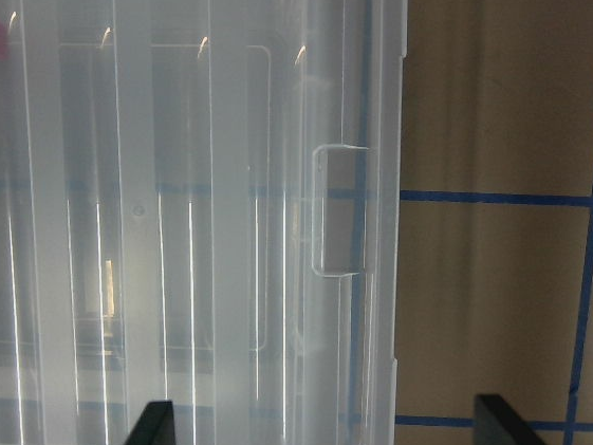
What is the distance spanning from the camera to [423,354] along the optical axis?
0.514 metres

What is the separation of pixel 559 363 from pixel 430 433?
153 millimetres

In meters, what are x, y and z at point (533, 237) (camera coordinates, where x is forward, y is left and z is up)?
(0.501, -0.239, -0.015)

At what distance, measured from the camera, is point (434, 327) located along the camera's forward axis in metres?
0.511

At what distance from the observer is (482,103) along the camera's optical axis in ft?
1.598

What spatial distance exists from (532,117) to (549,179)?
0.063 metres

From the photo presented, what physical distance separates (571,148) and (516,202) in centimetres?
7.4

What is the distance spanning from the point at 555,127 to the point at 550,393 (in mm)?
275

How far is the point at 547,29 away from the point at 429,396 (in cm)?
38.5

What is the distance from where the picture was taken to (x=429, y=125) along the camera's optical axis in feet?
1.604

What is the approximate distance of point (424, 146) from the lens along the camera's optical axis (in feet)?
1.612

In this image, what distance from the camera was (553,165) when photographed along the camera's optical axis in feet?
1.620

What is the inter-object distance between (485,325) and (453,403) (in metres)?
0.090

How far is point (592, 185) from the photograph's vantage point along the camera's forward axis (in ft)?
1.627

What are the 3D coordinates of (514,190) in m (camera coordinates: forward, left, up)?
(0.496, -0.217, 0.032)

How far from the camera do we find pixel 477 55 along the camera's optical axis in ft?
1.582

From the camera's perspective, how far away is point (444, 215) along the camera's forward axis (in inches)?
19.63

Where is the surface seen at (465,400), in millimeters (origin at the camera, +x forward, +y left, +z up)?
(520, -178, -187)
